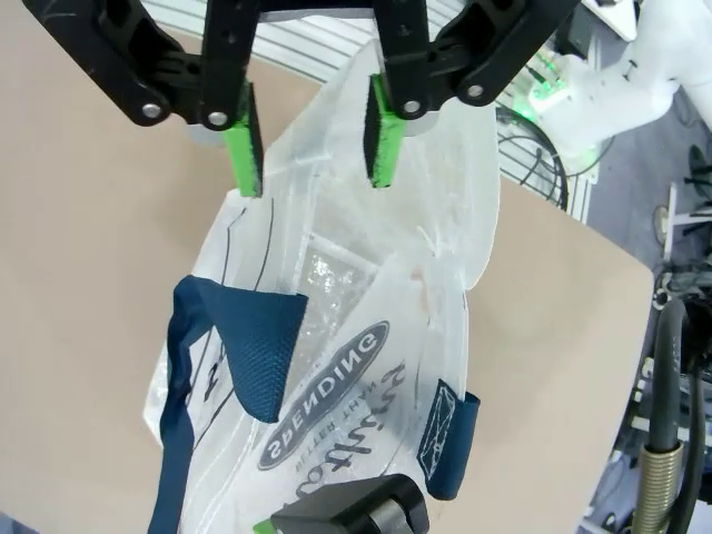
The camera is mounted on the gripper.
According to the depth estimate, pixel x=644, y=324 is 56.8 centimeters from the camera.
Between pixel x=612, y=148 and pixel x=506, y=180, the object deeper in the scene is pixel x=612, y=148.
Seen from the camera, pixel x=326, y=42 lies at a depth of 53.6 centimeters.
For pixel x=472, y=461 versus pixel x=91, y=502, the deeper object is pixel x=472, y=461.
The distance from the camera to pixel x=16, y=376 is 29.4 centimeters.
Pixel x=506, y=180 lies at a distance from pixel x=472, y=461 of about 35.6 centimeters.
